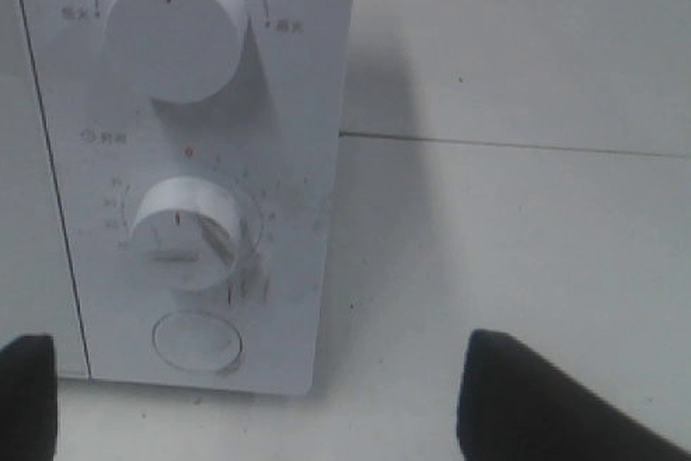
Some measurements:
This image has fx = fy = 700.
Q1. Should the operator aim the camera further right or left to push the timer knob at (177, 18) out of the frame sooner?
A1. Right

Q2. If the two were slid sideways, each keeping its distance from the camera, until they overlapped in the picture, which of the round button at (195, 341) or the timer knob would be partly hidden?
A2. The round button

